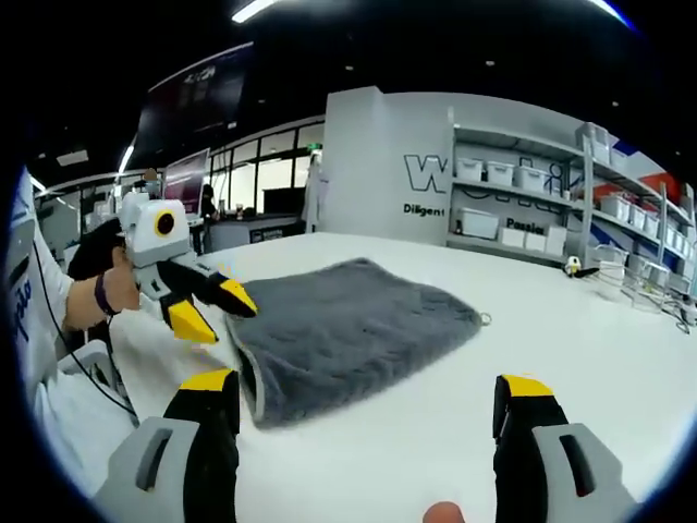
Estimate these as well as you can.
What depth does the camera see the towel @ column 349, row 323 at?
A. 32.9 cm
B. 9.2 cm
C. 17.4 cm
A
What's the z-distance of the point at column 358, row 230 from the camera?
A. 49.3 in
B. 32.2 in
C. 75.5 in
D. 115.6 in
D
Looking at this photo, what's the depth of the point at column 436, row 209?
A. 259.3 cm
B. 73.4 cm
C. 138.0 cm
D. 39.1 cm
A
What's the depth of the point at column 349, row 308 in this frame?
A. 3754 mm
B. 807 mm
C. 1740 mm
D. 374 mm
D
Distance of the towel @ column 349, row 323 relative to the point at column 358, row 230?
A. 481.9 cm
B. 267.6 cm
B
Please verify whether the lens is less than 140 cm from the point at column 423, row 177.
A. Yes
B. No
B
